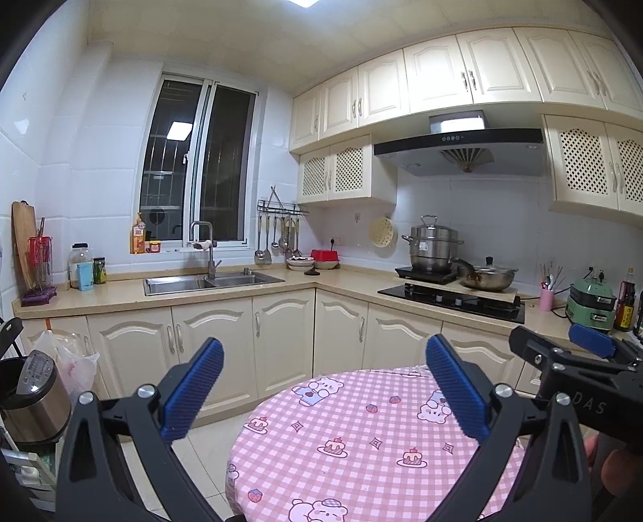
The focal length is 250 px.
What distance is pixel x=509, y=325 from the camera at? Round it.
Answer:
73 centimetres.
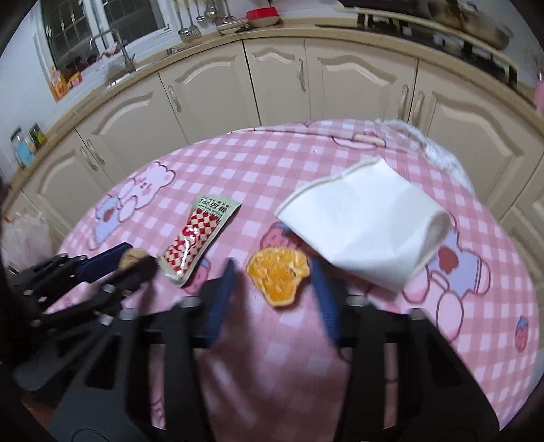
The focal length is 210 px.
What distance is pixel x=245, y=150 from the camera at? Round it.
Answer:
21 centimetres.
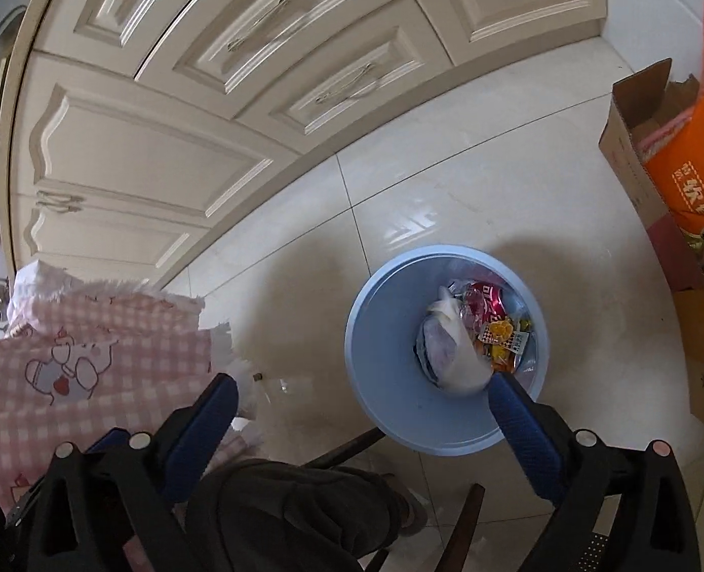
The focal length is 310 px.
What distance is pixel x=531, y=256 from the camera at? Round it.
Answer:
51 centimetres.
